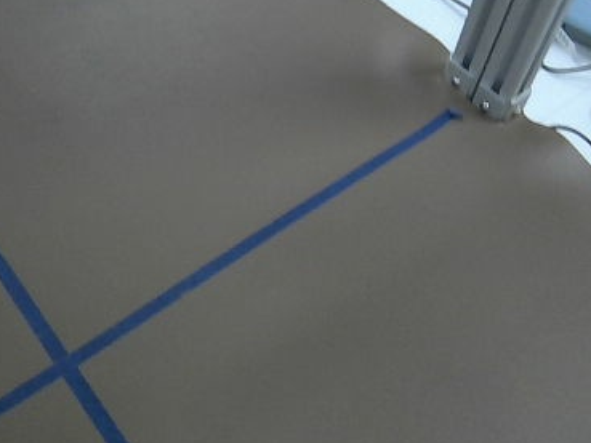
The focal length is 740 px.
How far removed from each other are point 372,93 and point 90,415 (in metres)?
0.330

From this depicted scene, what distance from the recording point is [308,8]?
2.164 feet

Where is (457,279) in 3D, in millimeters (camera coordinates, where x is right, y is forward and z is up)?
(111, 514, -39)

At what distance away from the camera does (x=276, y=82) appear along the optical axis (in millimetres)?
605

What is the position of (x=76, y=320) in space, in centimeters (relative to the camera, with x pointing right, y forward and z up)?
(-13.7, 47.0, -6.2)

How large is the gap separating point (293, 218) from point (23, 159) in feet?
0.661

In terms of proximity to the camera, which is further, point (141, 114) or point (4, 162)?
point (141, 114)

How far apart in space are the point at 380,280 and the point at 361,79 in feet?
0.629

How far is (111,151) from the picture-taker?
548mm

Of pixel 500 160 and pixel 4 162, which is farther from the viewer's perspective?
pixel 500 160

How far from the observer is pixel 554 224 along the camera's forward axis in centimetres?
54.8

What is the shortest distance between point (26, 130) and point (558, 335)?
15.97 inches

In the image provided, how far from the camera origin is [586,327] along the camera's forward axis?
502 millimetres

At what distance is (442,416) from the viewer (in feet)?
1.505

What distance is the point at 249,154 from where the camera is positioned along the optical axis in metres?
0.558

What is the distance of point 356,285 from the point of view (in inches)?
19.84

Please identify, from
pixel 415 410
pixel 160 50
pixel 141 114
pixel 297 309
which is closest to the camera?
pixel 415 410

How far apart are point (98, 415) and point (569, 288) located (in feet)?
1.054

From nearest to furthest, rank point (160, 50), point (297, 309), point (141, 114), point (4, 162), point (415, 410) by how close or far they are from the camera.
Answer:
1. point (415, 410)
2. point (297, 309)
3. point (4, 162)
4. point (141, 114)
5. point (160, 50)

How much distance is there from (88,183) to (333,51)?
0.782ft

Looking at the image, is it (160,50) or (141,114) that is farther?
(160,50)

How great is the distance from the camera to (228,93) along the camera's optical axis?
1.940ft

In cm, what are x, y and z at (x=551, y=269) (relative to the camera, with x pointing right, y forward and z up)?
(18.1, 52.6, -3.4)
